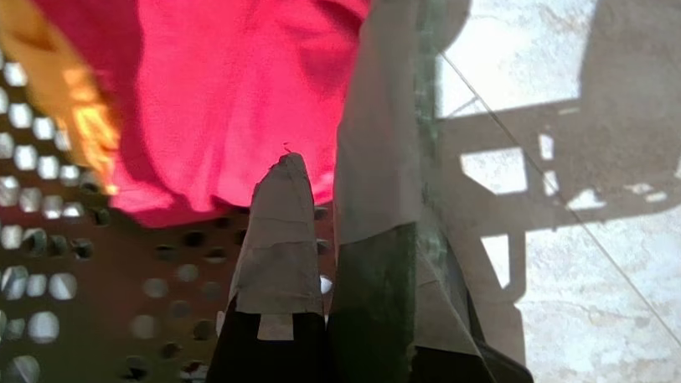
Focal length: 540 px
point column 656, row 342 depth: 29.1 inches
point column 552, row 269 vs point column 519, row 105 nearer: Point column 519, row 105
camera range to point column 591, row 363: 30.5 inches
